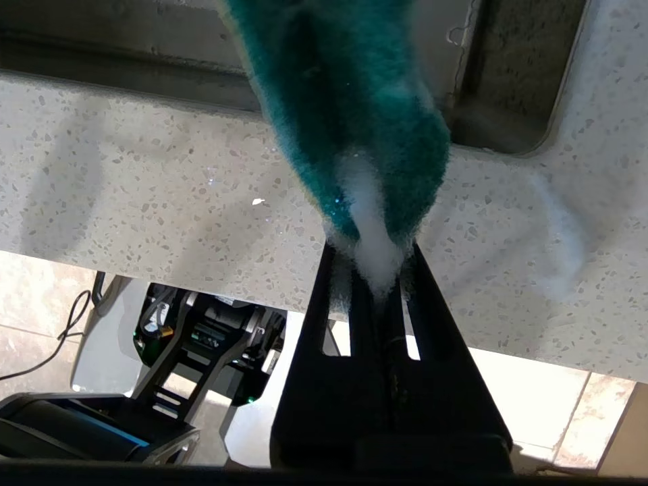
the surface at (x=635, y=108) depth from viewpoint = 18.9 centimetres
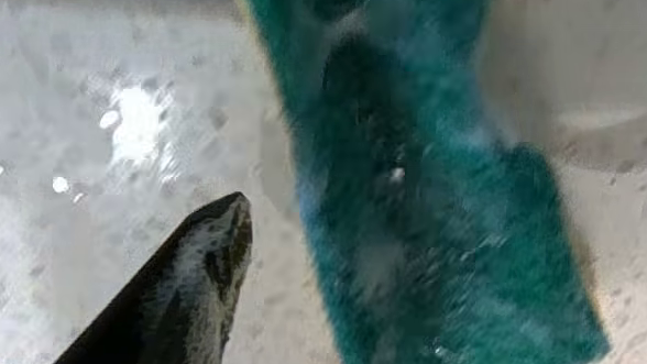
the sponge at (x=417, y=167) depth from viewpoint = 12.7 centimetres
